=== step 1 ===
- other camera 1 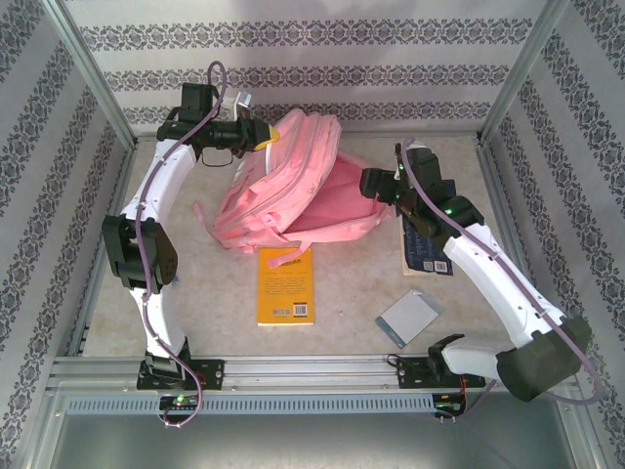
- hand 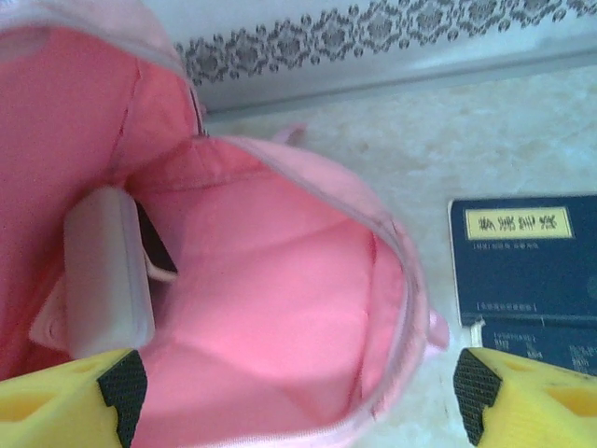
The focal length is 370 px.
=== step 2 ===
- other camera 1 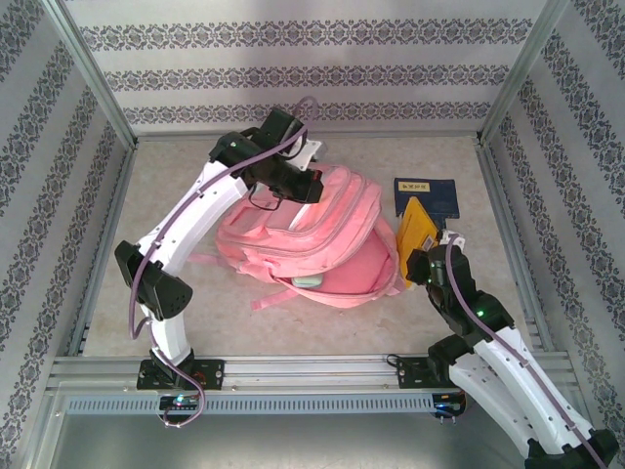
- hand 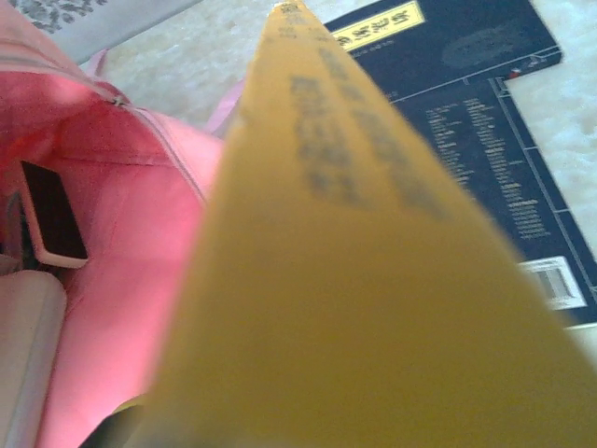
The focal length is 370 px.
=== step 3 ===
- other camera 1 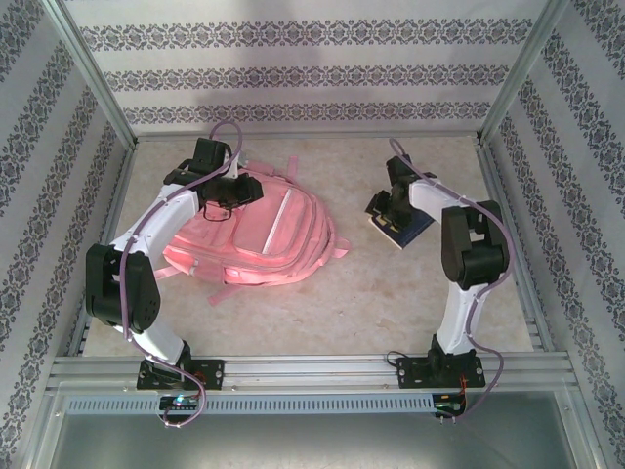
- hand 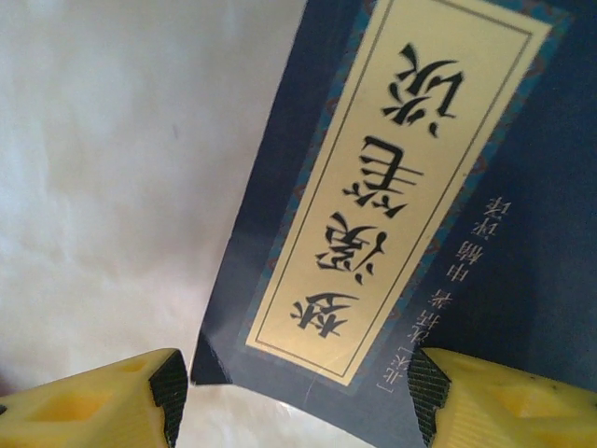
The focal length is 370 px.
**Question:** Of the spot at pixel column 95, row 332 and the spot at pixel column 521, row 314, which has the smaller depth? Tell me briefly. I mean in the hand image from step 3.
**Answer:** The nearer one is the spot at pixel column 521, row 314.

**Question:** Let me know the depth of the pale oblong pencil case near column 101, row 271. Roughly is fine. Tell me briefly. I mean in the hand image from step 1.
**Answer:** The camera is 0.29 m from the pale oblong pencil case near column 101, row 271.

